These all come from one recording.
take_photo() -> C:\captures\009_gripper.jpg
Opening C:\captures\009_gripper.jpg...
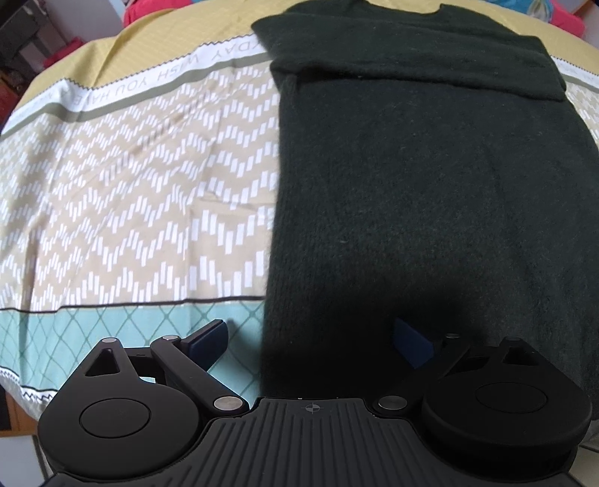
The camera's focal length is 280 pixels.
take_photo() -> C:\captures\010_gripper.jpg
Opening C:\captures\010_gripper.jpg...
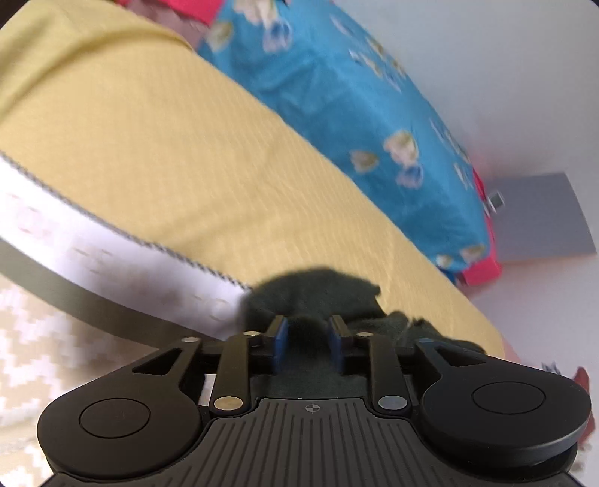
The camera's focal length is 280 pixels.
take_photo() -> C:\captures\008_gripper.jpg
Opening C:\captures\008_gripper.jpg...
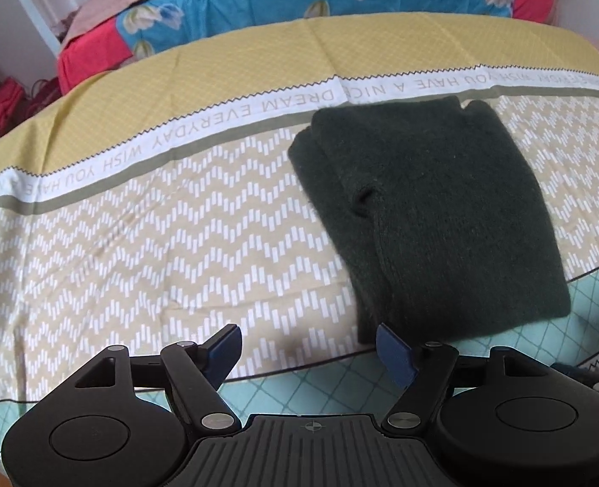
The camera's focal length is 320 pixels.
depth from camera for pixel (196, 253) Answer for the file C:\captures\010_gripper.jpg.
I'd say 21.2 cm.
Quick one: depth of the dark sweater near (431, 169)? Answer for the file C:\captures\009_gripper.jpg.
Roughly 18.6 cm from the viewpoint.
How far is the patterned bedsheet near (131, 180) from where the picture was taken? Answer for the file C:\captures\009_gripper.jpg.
Somewhere near 22.9 cm.
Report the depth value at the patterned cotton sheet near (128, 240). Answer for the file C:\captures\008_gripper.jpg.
Roughly 33.1 cm from the viewpoint.
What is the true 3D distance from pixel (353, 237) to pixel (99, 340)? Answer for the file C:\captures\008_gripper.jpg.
Estimated: 27.6 cm.
